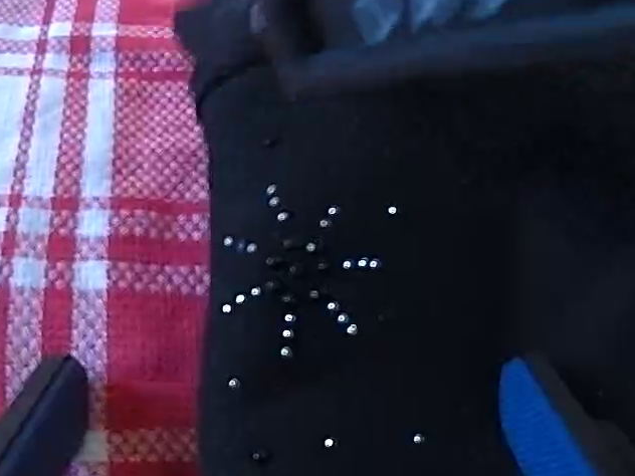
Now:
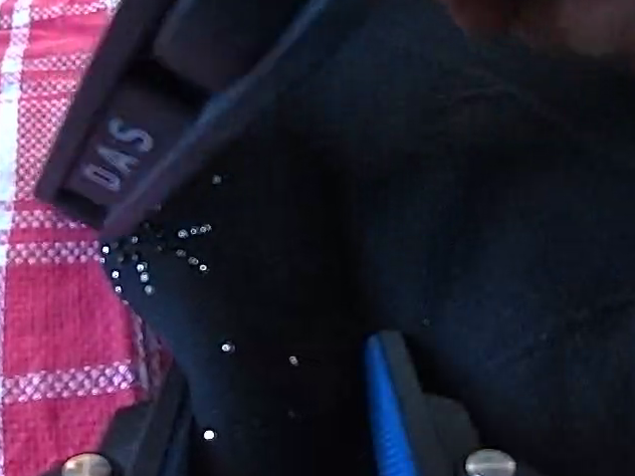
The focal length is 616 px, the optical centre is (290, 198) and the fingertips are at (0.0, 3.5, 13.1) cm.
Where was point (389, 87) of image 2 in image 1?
[584, 127]
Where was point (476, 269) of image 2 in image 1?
out of view
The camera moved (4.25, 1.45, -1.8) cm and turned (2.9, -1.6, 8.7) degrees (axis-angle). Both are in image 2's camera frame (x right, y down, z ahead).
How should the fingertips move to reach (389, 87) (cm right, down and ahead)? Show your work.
Same point in image 1: (584, 127)
Lens distortion: too large to triangulate
Depth by eye: about 15.8 cm
Right of the camera = (x - centre x) * depth / focal length = (389 - 290) * 15.8 / 616 = 2.5 cm
Down from the camera = (y - centre y) * depth / focal length = (87 - 198) * 15.8 / 616 = -2.8 cm
From the fingertips = (right, down, depth) - fingertips = (2.5, -2.8, 15.8) - (0.0, 3.5, 13.1) = (2.5, -6.3, 2.7) cm
Would the fingertips close on that exact spot? no
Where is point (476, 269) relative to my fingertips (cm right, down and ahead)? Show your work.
Same point in image 1: out of view, so can't triangulate
Depth by eye: about 12.8 cm
Right of the camera = (x - centre x) * depth / focal length = (476 - 290) * 12.8 / 616 = 3.9 cm
Down from the camera = (y - centre y) * depth / focal length = (269 - 198) * 12.8 / 616 = 1.5 cm
From the fingertips = (right, down, depth) - fingertips = (3.9, 1.5, 12.8) - (0.0, 3.5, 13.1) = (3.9, -2.0, -0.3) cm
Would the fingertips close on that exact spot? no
